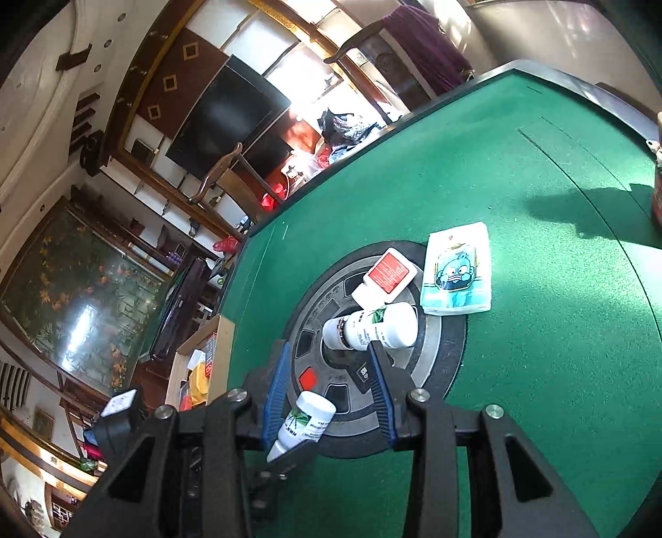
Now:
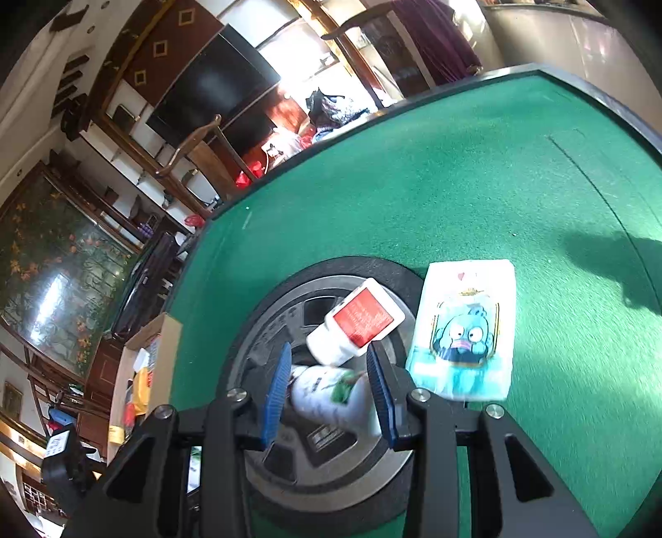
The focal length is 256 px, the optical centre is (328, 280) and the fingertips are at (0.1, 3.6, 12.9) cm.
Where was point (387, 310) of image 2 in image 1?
[404, 265]
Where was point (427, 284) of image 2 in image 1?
[429, 247]
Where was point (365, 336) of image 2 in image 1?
[391, 284]
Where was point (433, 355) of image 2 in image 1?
[437, 287]
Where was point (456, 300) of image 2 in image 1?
[449, 252]
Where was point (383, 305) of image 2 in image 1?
[401, 262]
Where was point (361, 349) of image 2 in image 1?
[390, 294]
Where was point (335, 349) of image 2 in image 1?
[373, 297]
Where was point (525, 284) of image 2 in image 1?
[498, 238]
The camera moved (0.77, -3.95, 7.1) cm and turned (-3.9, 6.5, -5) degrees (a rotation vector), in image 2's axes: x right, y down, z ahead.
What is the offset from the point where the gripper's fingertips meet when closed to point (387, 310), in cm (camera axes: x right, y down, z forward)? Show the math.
Same point in image 1: (404, 265)
Lens distortion: small
With the camera's turn undone = (404, 265) rotated by (3.9, -6.5, 5) degrees = (375, 253)
Shift in y = 253 - 310 = -57 px
Pixels from centre = 253 - 280 = -27 px
Depth = (focal length × move down - pixels from centre × move ahead) / shift = (256 × (-3.95) - (-27) × 7.1) / (-57) = (-1011.2 - (-191.7)) / (-57) = -819.5 / (-57) = 14.4 cm
Right of the camera = (x - centre x) × depth / focal length = (387 - 328) × 14.4 / 256 = 3.3 cm
Down from the camera = (y - centre y) × depth / focal length = (310 - 280) × 14.4 / 256 = 1.7 cm
Offset = (right, down, depth) - fingertips = (3.3, 1.7, 14.4) - (0.1, 3.6, 12.9) = (3.2, -1.9, 1.5) cm
Between the fingers? no
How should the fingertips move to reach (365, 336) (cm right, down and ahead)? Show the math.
Same point in image 1: (391, 284)
Lens distortion: small
With the camera's turn undone = (391, 284) rotated by (3.9, -6.5, 5) degrees = (361, 271)
Shift in y = 271 - 336 = -65 px
Pixels from centre = 271 - 280 = -9 px
Depth = (focal length × move down - pixels from centre × move ahead) / shift = (256 × (-3.95) - (-9) × 7.1) / (-65) = (-1011.2 - (-63.9)) / (-65) = -947.3 / (-65) = 14.6 cm
Right of the camera = (x - centre x) × depth / focal length = (365 - 328) × 14.6 / 256 = 2.1 cm
Down from the camera = (y - centre y) × depth / focal length = (336 - 280) × 14.6 / 256 = 3.2 cm
Offset = (right, down, depth) - fingertips = (2.1, 3.2, 14.6) - (0.1, 3.6, 12.9) = (2.0, -0.4, 1.7) cm
Between the fingers? no
